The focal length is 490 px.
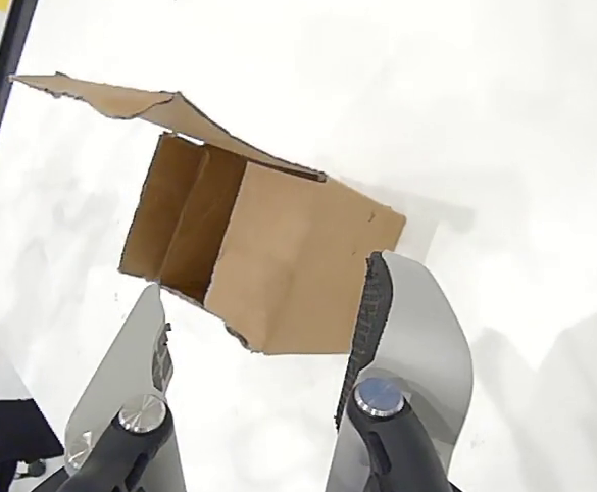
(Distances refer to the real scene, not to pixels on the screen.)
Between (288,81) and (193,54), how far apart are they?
0.110m

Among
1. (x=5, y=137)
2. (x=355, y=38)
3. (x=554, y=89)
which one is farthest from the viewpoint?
(x=5, y=137)

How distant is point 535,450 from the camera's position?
209 millimetres

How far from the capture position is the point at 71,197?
1.579ft

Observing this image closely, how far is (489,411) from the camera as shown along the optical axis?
0.223 m

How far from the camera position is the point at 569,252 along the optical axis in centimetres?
21.5

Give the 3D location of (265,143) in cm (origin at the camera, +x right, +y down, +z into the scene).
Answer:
(-2.8, -6.7, 33.4)

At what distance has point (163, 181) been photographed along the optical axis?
0.267 metres

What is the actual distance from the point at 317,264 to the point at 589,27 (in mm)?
162

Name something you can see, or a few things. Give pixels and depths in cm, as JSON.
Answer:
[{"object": "carton", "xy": [259, 242], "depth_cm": 21.1}]

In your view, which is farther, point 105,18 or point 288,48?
point 105,18

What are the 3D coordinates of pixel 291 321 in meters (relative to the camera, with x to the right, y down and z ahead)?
(-0.007, 0.033, 0.210)

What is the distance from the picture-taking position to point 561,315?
0.698 ft

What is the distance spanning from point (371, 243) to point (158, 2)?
32.7 centimetres

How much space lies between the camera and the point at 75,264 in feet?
1.515

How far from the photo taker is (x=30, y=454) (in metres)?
0.919

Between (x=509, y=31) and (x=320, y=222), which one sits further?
(x=509, y=31)

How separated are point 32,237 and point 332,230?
0.441 metres
